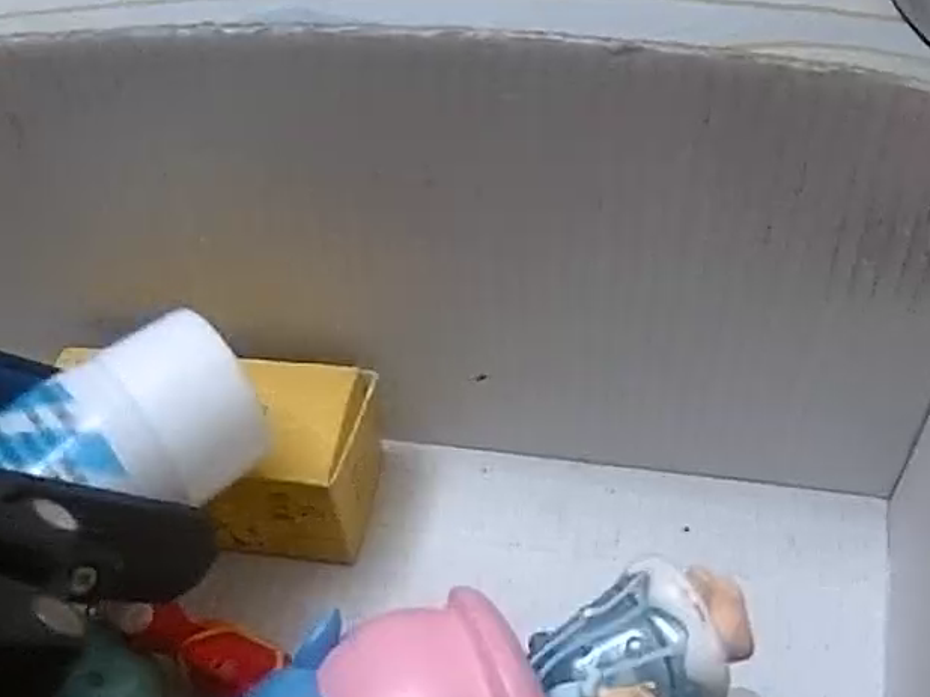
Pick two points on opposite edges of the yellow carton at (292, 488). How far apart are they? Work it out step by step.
True size ≈ 4.1 cm
Edge pixels: (284, 556), (309, 364)
Size in the image = √((309 − 284)² + (556 − 364)²) = 194 px
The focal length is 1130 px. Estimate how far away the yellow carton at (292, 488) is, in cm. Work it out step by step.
Distance from the camera = focal length × true size / size in the image = 1130 × 4.1 / 194 = 23.9 cm
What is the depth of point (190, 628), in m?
0.218
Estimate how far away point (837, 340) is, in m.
0.201
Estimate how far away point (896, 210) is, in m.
0.172
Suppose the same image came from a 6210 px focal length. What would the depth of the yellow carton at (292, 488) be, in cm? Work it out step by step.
Distance from the camera = focal length × true size / size in the image = 6210 × 4.1 / 194 = 131.2 cm
